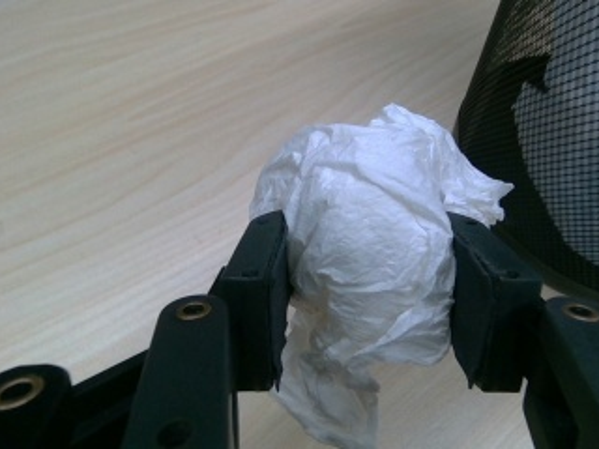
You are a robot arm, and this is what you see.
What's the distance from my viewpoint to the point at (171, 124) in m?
approximately 0.269 m

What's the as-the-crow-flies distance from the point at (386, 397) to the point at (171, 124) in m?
approximately 0.209 m

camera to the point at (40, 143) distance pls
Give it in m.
approximately 0.260 m

